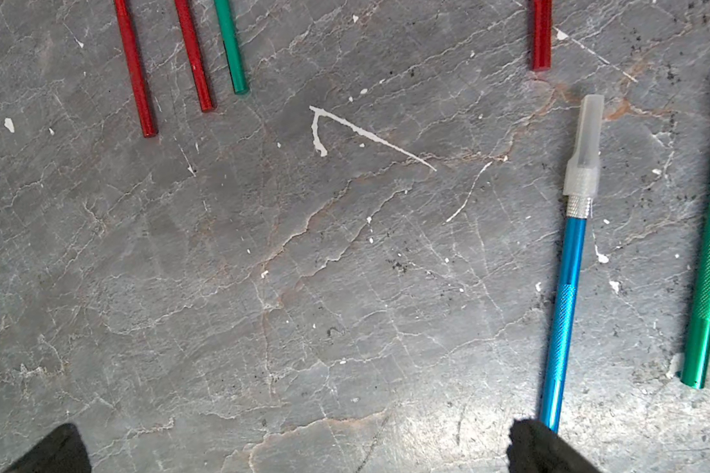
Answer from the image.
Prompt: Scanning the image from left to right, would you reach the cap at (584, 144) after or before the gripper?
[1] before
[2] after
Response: 2

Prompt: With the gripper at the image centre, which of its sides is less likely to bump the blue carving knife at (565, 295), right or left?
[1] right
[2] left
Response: 2

